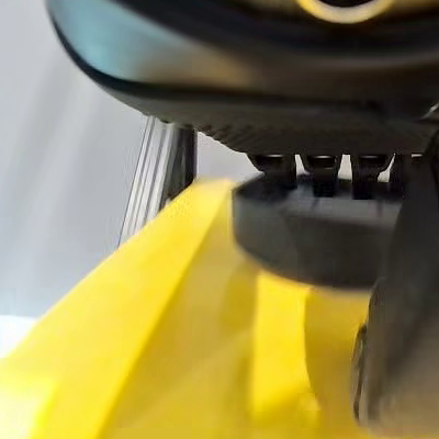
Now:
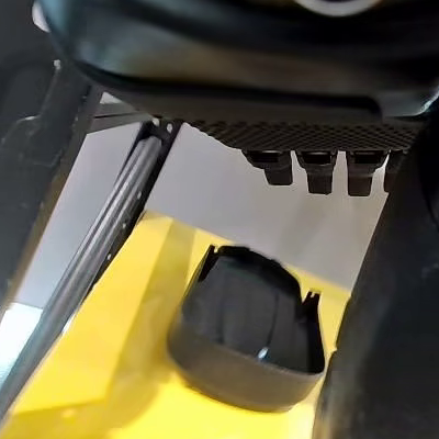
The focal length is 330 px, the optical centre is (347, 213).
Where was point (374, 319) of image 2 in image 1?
on the gripper
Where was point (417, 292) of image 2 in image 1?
on the gripper
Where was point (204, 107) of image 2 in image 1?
on the gripper
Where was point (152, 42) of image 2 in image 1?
on the gripper
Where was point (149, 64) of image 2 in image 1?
on the gripper
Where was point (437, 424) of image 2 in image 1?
on the gripper
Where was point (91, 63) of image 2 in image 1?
on the gripper
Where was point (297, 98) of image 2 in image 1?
on the gripper
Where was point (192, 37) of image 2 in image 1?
on the gripper
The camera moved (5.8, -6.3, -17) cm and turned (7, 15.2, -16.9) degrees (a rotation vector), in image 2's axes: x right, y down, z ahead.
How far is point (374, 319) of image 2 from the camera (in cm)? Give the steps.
Same point in image 1: it moves with the camera, so can't triangulate
Depth by eye ≈ 7.8 cm
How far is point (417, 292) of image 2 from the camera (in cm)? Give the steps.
Same point in image 1: it moves with the camera, so can't triangulate
Depth by eye ≈ 7.0 cm
